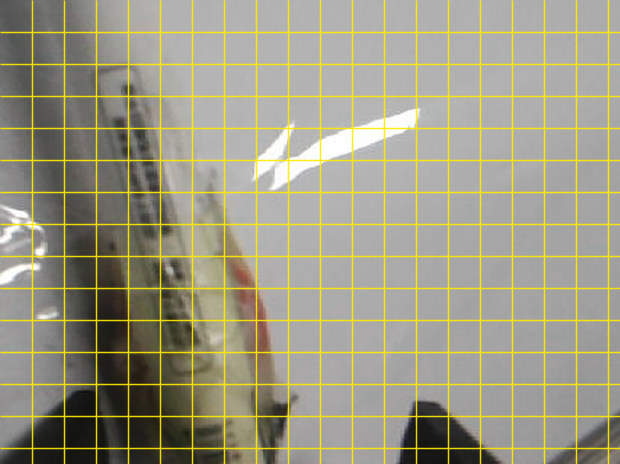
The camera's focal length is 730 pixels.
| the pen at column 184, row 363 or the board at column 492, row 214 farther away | The board |
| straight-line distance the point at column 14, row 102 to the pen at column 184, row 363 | 44 mm |
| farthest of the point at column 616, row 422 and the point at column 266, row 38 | The point at column 616, row 422 |
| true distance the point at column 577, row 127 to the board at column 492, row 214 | 36 mm |
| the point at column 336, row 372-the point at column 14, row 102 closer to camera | The point at column 14, row 102 |
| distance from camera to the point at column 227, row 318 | 104 mm |
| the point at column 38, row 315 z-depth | 105 mm |
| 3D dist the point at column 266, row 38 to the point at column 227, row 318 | 51 mm |
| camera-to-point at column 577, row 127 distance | 186 mm |
